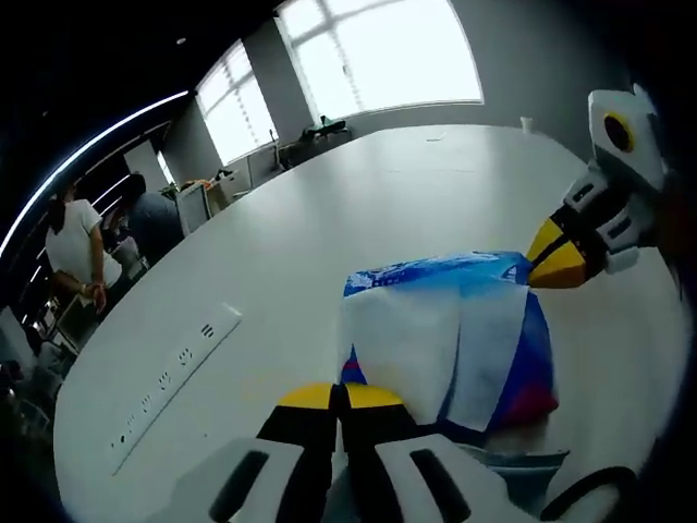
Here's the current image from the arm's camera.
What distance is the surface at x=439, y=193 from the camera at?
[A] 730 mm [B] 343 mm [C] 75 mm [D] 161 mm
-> B
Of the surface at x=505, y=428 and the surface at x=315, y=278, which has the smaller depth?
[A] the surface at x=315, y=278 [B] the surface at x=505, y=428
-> B
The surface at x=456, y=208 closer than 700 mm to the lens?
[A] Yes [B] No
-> A
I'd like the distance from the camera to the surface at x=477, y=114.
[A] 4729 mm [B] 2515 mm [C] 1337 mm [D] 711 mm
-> C
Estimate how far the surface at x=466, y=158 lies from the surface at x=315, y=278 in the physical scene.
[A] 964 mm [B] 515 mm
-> B
